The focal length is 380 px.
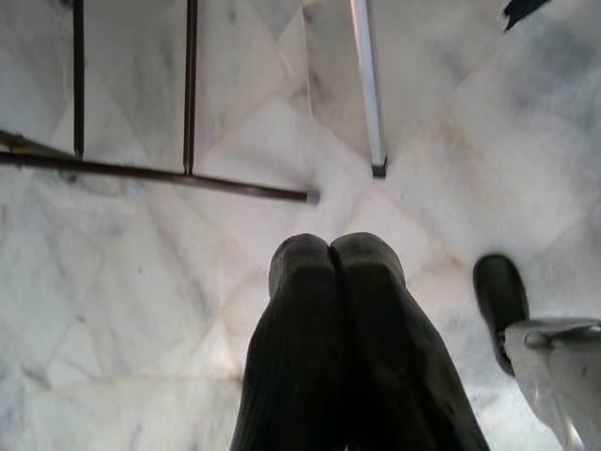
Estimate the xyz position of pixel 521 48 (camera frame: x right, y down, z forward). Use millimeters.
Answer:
(329, -263, 567)

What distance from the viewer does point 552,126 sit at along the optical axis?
56.1 centimetres

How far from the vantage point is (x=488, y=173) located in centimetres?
59.2

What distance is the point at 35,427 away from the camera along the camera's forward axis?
1.03 metres

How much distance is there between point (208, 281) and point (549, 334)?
612mm

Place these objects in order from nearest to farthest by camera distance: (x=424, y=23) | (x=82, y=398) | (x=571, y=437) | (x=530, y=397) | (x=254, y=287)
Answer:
1. (x=571, y=437)
2. (x=530, y=397)
3. (x=424, y=23)
4. (x=254, y=287)
5. (x=82, y=398)

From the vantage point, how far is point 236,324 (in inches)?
29.99

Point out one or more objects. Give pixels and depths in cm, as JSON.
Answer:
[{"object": "marble floor", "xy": [141, 300], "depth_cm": 84.9}]

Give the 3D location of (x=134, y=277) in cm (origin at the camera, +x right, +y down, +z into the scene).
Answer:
(-38.0, 12.4, 85.1)

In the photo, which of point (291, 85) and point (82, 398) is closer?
point (291, 85)

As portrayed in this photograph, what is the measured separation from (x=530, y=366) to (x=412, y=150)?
37.9 cm

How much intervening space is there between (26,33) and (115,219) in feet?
1.61

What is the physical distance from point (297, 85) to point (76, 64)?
0.40m

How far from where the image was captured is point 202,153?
2.512 ft

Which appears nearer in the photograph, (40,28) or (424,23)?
(424,23)

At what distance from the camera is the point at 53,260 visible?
940 mm

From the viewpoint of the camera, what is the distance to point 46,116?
89.4cm

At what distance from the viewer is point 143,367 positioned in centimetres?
86.4
